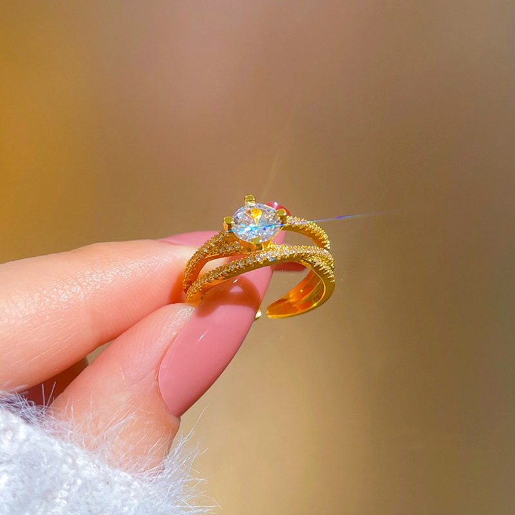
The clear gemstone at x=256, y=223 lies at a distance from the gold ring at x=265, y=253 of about 0.5 centimeters.
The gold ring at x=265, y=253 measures 1.9 centimeters across.
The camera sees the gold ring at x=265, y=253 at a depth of 10.4 centimeters.
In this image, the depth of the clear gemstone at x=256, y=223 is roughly 10.5 centimeters.
